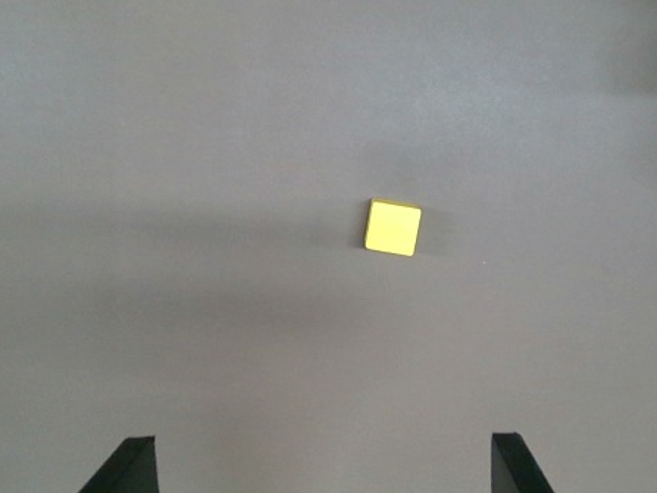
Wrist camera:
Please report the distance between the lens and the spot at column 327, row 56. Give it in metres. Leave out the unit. 0.59
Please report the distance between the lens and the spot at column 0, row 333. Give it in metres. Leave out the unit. 0.68
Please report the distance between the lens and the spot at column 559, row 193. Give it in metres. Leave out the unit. 0.60
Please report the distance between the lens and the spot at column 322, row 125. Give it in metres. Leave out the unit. 0.61
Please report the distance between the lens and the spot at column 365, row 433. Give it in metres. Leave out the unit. 0.67
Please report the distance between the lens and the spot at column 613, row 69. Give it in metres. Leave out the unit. 0.57
